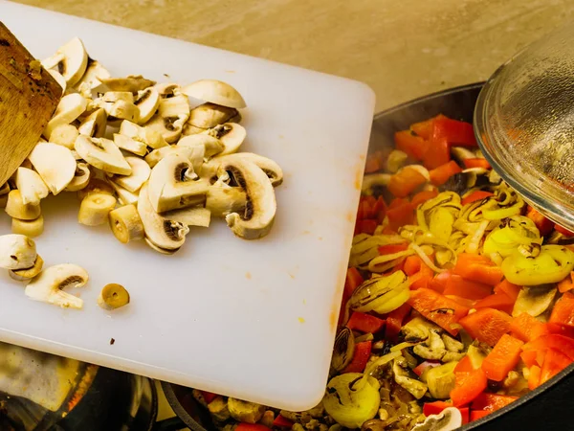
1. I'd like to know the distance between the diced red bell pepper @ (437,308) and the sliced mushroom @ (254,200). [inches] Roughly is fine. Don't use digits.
five inches
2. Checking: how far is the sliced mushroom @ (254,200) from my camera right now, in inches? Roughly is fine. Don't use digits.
twenty-three inches
